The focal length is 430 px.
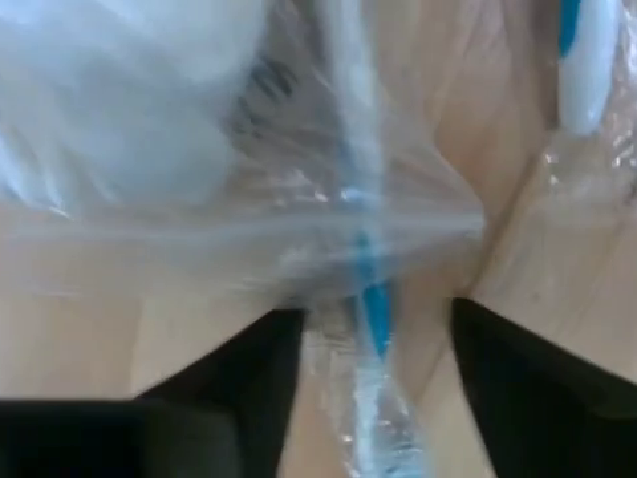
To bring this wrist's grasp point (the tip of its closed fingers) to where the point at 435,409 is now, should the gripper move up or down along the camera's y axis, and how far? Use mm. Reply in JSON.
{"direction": "down", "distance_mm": 22}

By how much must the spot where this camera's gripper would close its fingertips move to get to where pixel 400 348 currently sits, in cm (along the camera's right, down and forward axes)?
(0.3, 0.6, -1.3)

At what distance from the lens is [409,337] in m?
0.093

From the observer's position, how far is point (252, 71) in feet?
0.275

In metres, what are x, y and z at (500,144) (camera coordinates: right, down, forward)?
(0.033, -0.017, 0.077)

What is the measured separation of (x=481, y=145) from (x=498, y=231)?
18mm

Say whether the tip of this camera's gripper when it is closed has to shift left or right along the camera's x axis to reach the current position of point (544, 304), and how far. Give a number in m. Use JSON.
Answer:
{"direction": "right", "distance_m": 0.034}

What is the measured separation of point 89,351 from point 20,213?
0.104ft

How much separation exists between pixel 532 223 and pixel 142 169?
80 millimetres

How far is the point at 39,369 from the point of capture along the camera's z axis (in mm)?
97

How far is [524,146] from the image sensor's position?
7.7 centimetres

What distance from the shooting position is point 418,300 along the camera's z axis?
0.088 m

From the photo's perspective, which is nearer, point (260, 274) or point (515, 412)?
point (515, 412)

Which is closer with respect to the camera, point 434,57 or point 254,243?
point 434,57

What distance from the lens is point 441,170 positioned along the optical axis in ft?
0.269

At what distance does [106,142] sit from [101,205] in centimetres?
1.3

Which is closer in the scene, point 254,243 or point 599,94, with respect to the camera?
point 599,94

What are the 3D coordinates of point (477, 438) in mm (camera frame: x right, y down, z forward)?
(40, 51, 107)

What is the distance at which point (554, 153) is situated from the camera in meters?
0.077

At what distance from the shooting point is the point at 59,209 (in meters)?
0.089

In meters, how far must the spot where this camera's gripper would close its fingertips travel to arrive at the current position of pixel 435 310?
0.022

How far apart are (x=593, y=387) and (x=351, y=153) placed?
5.8cm

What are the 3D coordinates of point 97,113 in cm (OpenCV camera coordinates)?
(-4.4, -2.5, 8.7)

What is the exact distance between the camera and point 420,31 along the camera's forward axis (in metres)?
0.070

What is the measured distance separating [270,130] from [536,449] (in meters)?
0.074
